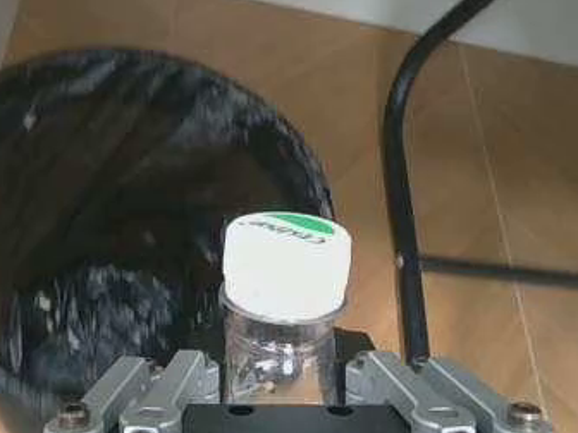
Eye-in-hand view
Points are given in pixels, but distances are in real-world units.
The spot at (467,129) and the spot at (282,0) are 323 millimetres apart.
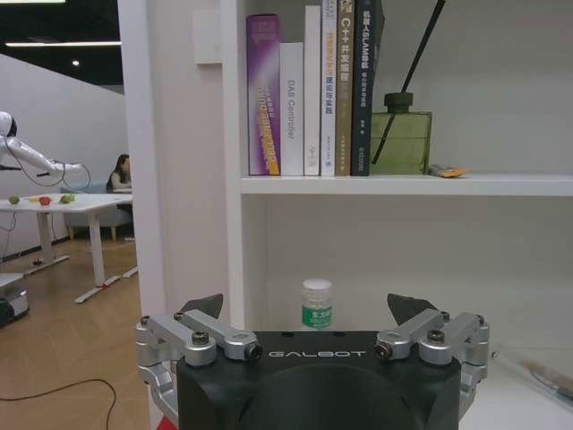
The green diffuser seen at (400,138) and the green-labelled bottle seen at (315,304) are 266 millimetres apart.
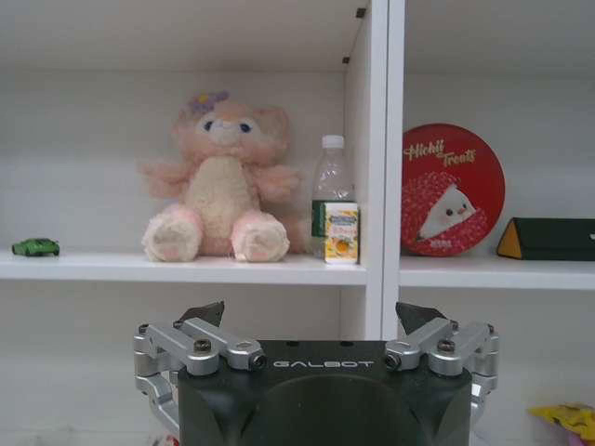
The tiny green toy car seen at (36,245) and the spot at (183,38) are 362 millimetres apart.
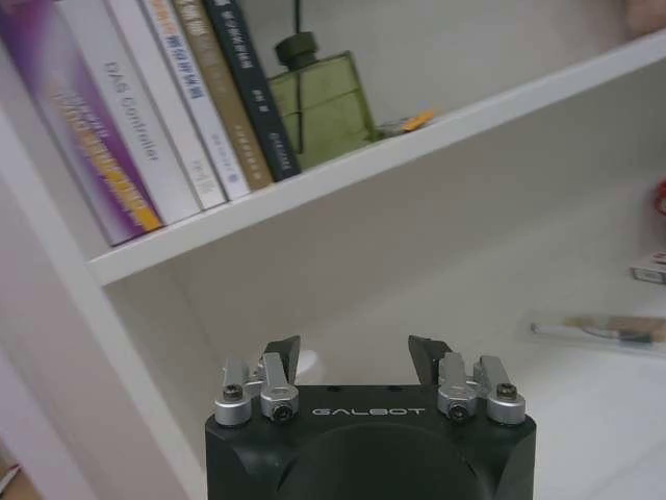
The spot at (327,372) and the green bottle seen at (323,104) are 361 millimetres apart.
